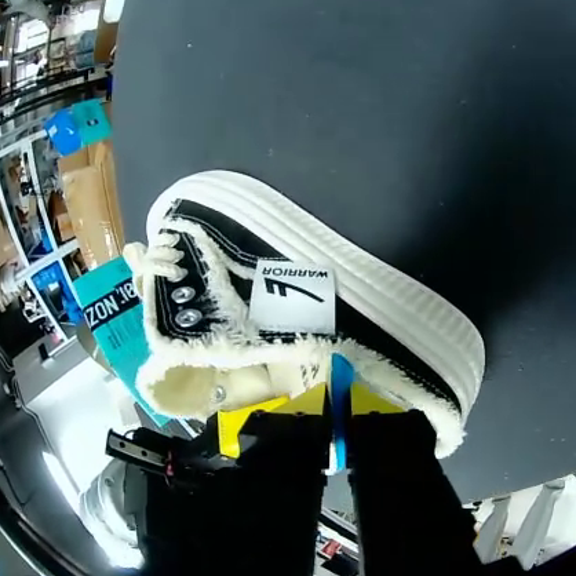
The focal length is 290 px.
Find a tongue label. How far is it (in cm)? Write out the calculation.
Position in the image: (294, 294)
Edge pixels: (253, 294), (334, 299)
Apparent size = sqrt((334 - 253)**2 + (299 - 294)**2) = 81 px
Real size ~ 3.3 cm
Depth = focal length * real size / apparent size = 290 * 3.3 / 81 = 11.8 cm
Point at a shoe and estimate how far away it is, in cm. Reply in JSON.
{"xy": [214, 222], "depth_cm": 15.3}
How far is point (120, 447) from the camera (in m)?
0.12
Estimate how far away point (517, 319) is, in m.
0.11
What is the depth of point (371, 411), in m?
0.08
